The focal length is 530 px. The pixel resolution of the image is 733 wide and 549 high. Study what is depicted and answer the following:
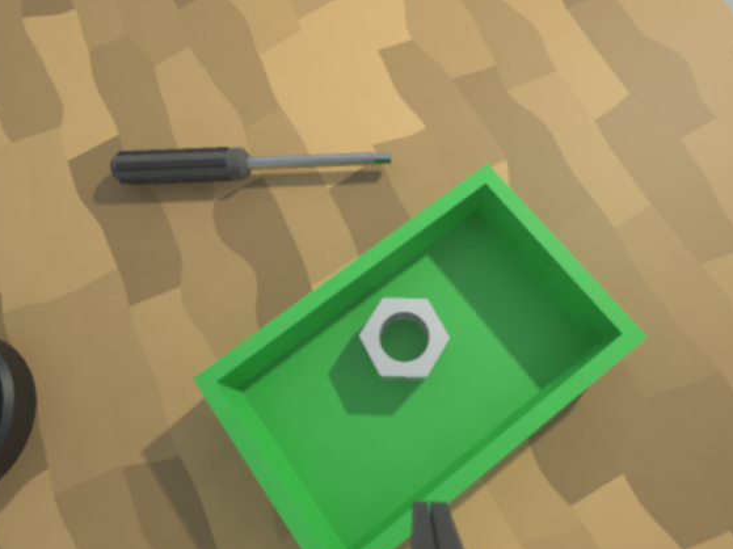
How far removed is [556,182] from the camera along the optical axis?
0.300m

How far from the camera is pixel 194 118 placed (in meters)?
0.328

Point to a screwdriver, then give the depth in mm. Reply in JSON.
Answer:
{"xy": [219, 164], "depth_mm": 297}

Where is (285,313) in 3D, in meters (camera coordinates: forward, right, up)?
(0.251, -0.038, -0.018)

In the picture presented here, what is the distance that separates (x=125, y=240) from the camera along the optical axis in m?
0.308

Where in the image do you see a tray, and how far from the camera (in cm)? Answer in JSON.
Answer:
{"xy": [411, 433], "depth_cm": 26.6}

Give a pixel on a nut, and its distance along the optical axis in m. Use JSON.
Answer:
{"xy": [412, 313], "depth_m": 0.264}

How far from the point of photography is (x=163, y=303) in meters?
0.297

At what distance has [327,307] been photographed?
10.32 inches

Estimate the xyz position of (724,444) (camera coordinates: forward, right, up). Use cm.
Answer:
(25.7, 17.7, -8.4)

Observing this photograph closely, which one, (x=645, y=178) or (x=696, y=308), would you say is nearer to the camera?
(x=696, y=308)

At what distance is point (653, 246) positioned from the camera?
287 mm

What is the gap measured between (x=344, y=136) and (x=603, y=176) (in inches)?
6.03

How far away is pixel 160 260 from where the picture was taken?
304 millimetres

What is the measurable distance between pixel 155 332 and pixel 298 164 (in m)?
0.122

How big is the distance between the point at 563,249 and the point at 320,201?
13.7 cm

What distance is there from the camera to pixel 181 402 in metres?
0.281

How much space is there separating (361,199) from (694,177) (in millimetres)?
191
